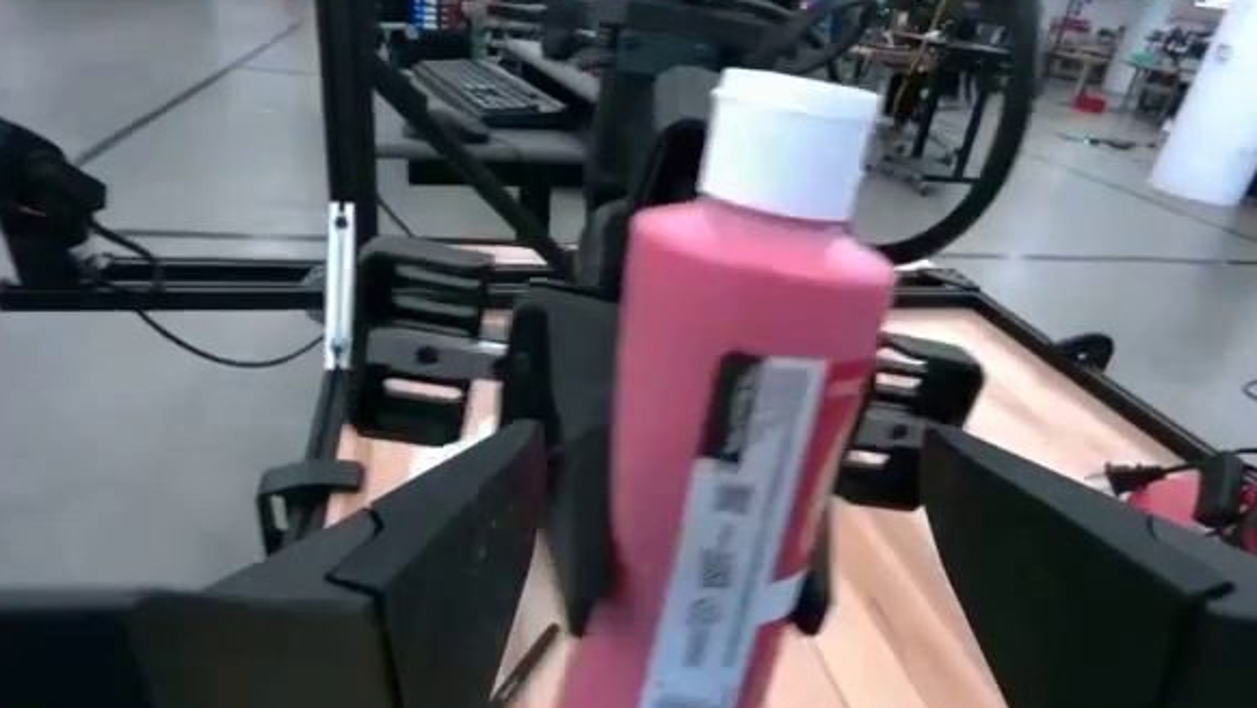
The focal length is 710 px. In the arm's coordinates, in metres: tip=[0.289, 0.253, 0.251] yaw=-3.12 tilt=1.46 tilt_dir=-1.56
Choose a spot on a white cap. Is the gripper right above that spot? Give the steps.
White cap: at (790, 130)
Spot straight below the gripper: (719, 541)
Offset right in the picture ≈ 0.002 m
Offset up in the picture ≈ 0.020 m
Picture right, in the arm's axes = (cos(yaw), sin(yaw)) = (cos(-3.12), sin(-3.12)) = (-1.000, -0.022)
Picture up, in the arm's axes = (-sin(yaw), cos(yaw)) = (0.022, -1.000)
Move = offset right × picture right + offset up × picture up = 0.002 × (-1.000, -0.022) + 0.020 × (0.022, -1.000) = (-0.002, -0.020) m
Goal = tip + move = (0.289, 0.253) + (-0.002, -0.020) = (0.287, 0.233) m
Length of the move = √((-0.002)² + (-0.020)²) = 0.02010 m
Lined up (within 0.02 m)? 0.02010 ≥ 0.02, so no
